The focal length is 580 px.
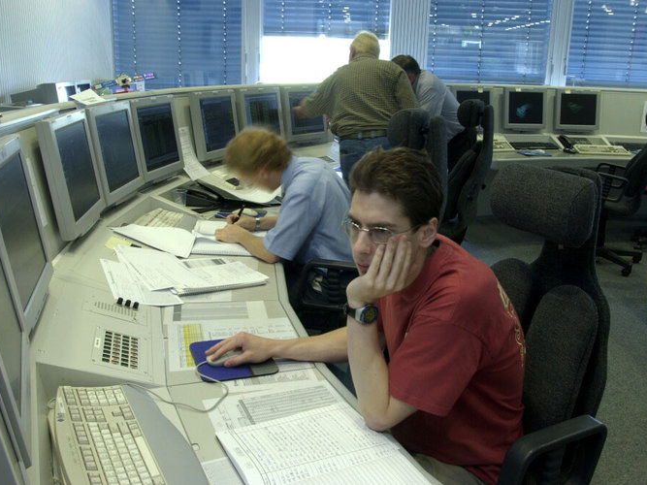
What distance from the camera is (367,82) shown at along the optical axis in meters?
3.47

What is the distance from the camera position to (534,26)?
229 inches

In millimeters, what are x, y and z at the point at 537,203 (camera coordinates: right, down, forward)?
(463, -85, 1250)

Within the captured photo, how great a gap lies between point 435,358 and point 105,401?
0.58 metres

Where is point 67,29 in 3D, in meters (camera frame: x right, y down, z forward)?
(-2.27, -1.89, 5.19)

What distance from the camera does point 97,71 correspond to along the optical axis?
5.63m

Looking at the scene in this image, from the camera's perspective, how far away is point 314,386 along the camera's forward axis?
1186 millimetres

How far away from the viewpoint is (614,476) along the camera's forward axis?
1898 millimetres

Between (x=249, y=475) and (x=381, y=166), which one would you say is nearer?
(x=249, y=475)

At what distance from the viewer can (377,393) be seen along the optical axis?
3.38 feet

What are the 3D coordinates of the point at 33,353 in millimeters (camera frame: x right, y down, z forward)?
(-540, 207, 1090)

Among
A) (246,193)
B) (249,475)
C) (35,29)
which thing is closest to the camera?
(249,475)

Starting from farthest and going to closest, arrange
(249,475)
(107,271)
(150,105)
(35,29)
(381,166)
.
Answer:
(35,29) → (150,105) → (107,271) → (381,166) → (249,475)

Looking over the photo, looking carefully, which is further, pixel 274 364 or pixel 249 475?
pixel 274 364

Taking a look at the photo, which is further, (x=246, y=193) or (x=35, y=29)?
(x=35, y=29)

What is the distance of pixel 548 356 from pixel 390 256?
446 mm

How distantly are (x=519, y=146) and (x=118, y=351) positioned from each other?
3883 millimetres

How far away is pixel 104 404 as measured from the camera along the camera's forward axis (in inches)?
40.0

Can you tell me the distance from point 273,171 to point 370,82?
62.4 inches

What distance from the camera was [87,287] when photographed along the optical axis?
4.76 feet

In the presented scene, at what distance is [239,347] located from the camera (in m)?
1.27

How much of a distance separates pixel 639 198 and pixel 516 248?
0.87 metres

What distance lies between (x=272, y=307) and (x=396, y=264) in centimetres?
61
